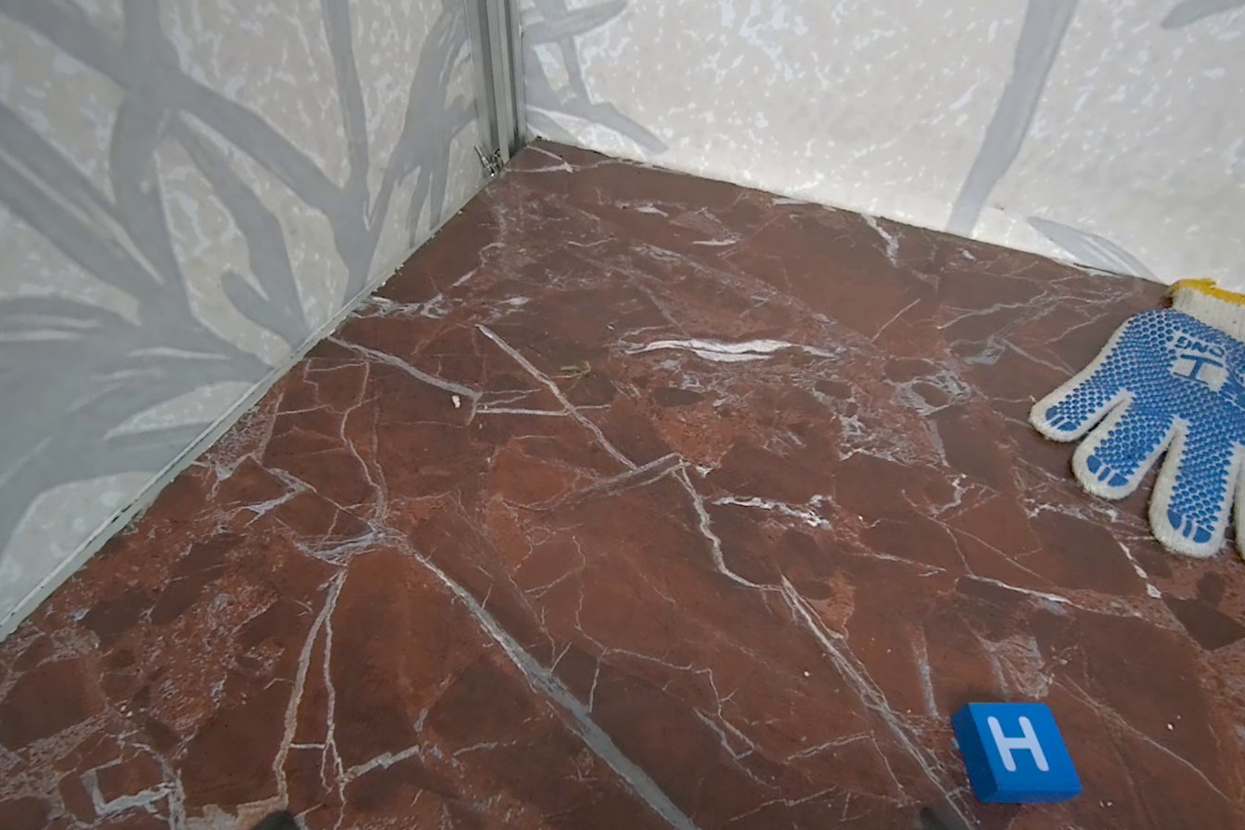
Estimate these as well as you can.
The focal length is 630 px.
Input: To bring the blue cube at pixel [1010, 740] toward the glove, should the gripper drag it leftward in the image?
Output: no
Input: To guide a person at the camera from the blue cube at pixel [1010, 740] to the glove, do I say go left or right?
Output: right
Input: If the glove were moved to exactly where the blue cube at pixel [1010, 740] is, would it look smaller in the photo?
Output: no
